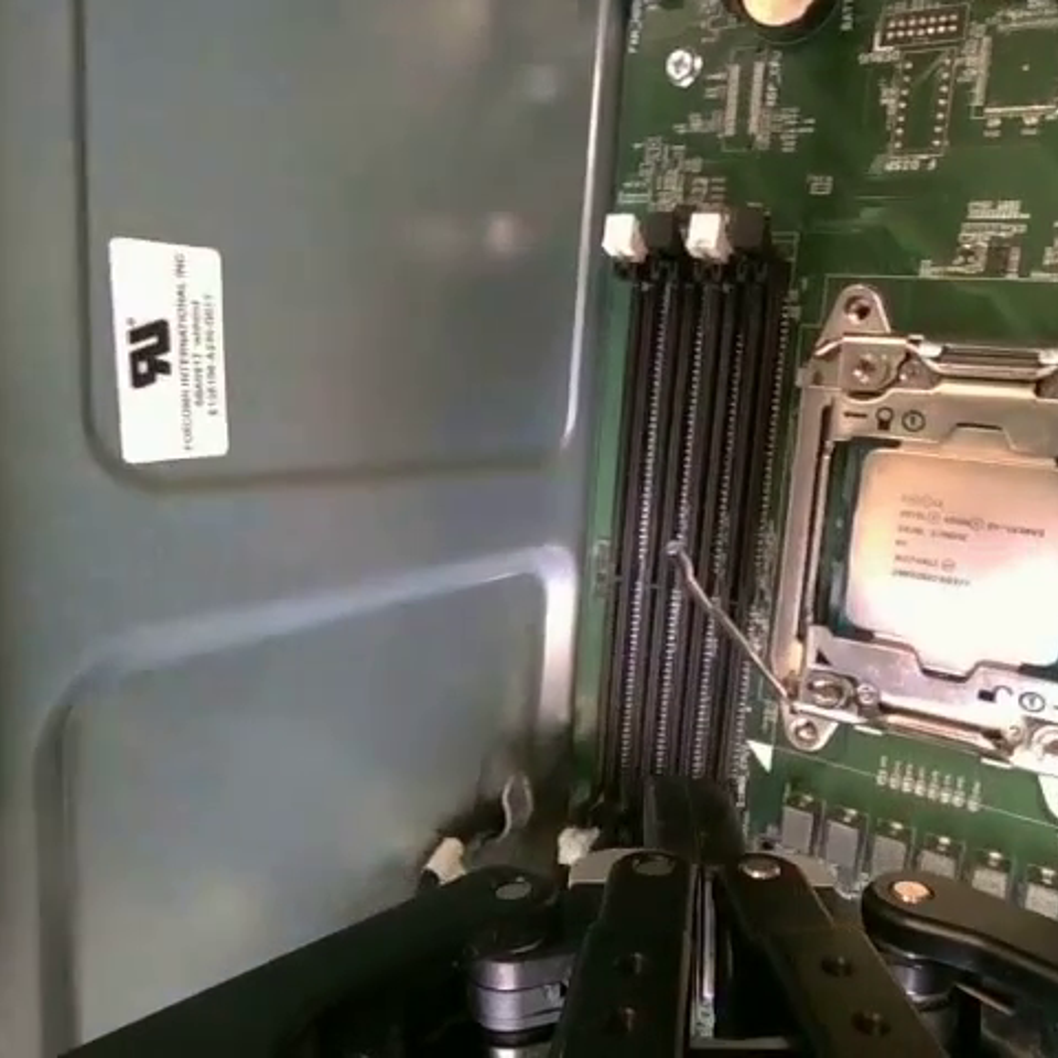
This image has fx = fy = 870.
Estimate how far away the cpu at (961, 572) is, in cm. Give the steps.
Actual size ≈ 4.3 cm
Endpoints: (945, 674), (980, 461)
Size in the image = √((980 - 945)² + (674 - 461)²) = 216 px
Distance = focal length · actual size / size in the image = 870 · 4.3 / 216 = 17.3 cm
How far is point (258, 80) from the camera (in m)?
0.13
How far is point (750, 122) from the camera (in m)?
0.19
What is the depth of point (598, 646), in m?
0.22
